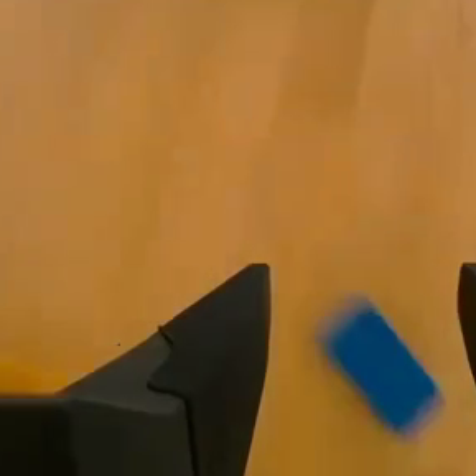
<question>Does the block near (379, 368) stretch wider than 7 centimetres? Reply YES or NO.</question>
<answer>NO</answer>
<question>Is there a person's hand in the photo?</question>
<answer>No, there is no person's hand in view.</answer>
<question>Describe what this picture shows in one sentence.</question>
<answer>A small blue block-like object, slightly blurred, lies on a light brown wood-like surface near the dark fingers of a gripper.</answer>
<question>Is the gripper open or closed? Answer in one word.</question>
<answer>Open</answer>
